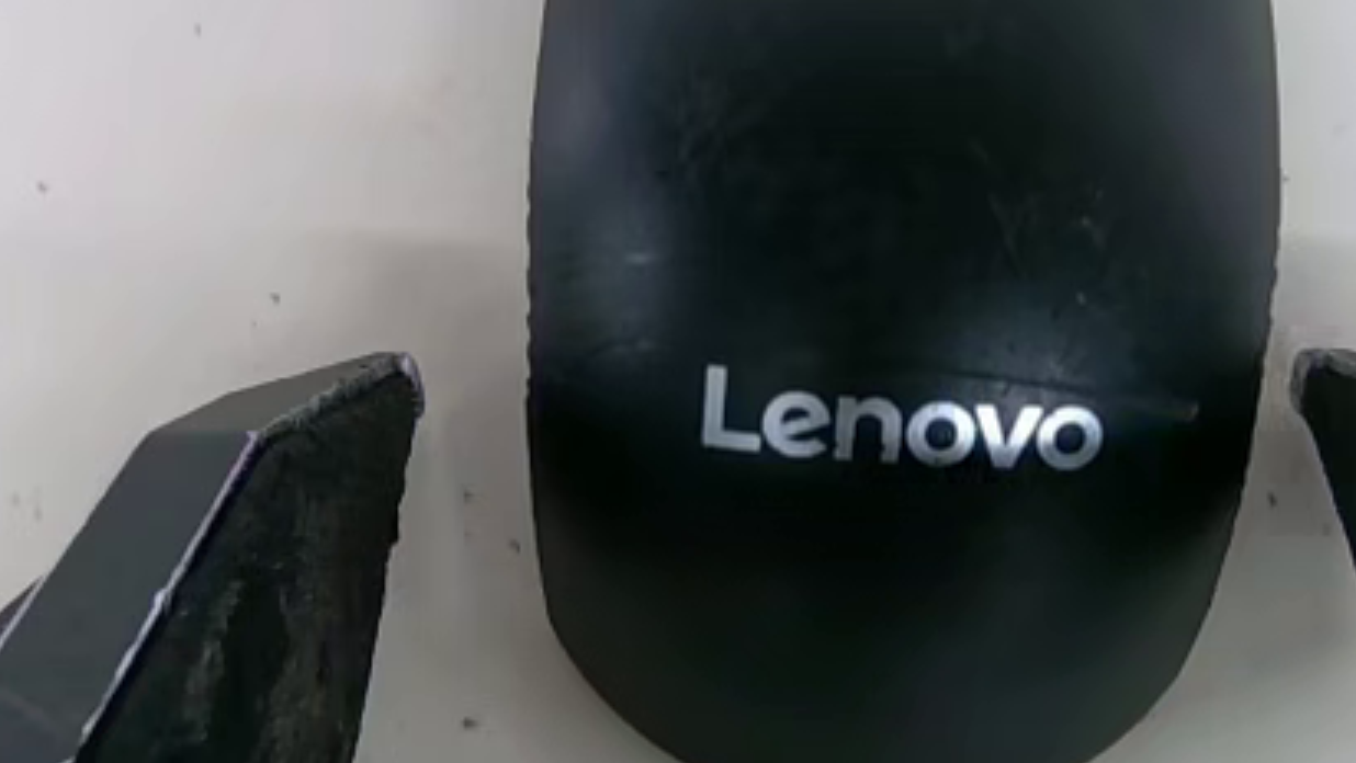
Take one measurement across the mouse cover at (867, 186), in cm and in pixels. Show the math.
Real size ≈ 5.6 cm
Edges: (532, 169), (1278, 209)
Size in pixels = √((1278 − 532)² + (209 − 169)²) = 747 px
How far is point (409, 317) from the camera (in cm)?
11.1
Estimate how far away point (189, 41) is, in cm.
11.9
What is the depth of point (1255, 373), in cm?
9.2
